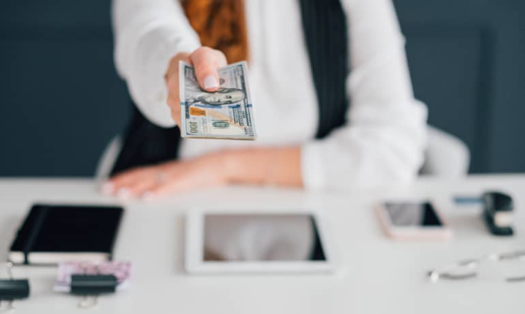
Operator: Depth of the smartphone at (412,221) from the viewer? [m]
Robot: Roughly 1.145 m
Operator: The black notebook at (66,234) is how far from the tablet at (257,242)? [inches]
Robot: Roughly 8.8 in
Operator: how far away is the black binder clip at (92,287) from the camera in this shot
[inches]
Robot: Roughly 38.7 in
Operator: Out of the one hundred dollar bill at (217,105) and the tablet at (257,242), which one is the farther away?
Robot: The tablet
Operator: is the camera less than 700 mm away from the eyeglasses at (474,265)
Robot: No
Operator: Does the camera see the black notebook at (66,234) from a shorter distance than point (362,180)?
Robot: Yes
